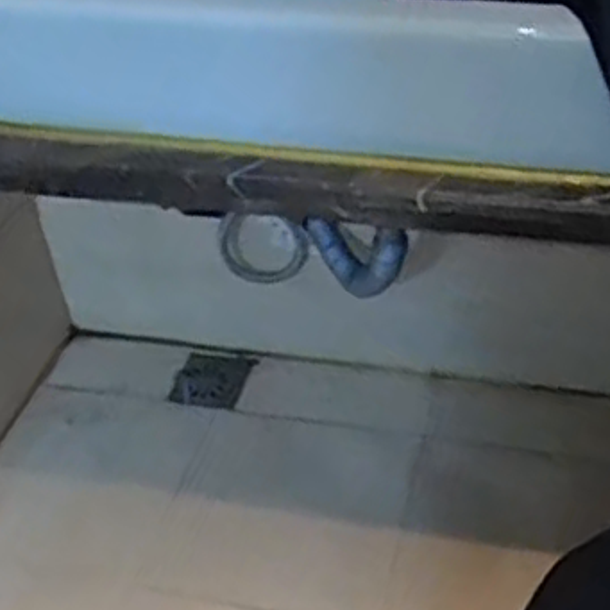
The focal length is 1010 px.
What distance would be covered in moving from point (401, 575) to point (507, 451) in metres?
0.24

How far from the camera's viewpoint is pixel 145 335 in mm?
1426

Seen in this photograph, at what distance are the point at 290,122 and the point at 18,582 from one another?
0.74 meters

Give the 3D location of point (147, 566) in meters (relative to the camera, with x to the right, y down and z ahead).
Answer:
(-0.179, 0.298, 1.163)

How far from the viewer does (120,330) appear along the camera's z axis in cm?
143.8

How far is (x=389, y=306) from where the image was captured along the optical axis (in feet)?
4.16

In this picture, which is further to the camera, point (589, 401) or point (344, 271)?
point (589, 401)

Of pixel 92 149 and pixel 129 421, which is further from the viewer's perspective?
pixel 129 421

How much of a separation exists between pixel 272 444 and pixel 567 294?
0.44m

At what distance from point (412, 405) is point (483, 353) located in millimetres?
114

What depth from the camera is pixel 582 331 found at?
1.22 m

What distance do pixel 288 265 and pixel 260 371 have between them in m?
0.19

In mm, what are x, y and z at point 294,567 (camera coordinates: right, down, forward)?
(-12, 295, 1136)

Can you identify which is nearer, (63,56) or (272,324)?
(63,56)

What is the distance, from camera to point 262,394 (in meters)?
1.36

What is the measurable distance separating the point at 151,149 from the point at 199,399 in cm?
77.5

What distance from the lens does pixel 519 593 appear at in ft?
3.60

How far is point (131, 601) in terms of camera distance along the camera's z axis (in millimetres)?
1141

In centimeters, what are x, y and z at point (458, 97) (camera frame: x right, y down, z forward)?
(8.9, -12.0, 58.2)

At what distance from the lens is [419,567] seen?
1123 mm

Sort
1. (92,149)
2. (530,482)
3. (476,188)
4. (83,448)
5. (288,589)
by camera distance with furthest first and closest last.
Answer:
(83,448) > (530,482) > (288,589) > (92,149) > (476,188)

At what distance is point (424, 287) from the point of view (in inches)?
48.16

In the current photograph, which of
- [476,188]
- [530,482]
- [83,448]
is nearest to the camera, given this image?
[476,188]
